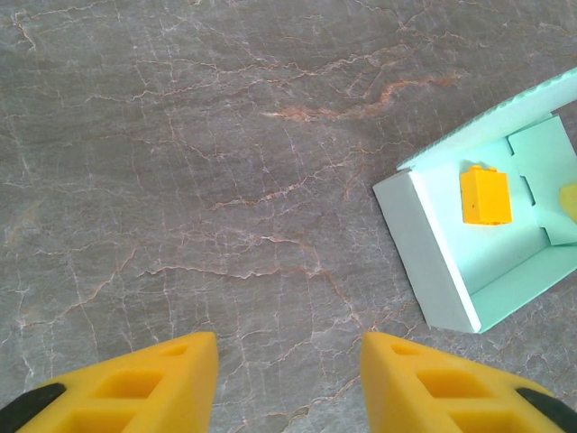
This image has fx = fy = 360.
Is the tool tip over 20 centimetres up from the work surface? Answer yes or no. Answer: No
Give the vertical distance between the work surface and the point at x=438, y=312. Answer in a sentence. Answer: Its height is 1.8 centimetres.
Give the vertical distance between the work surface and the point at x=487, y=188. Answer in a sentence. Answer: Its height is 1.6 centimetres.
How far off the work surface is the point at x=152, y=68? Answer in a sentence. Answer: Its height is 0.0 centimetres.
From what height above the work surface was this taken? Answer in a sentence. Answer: It's 20.1 centimetres up.
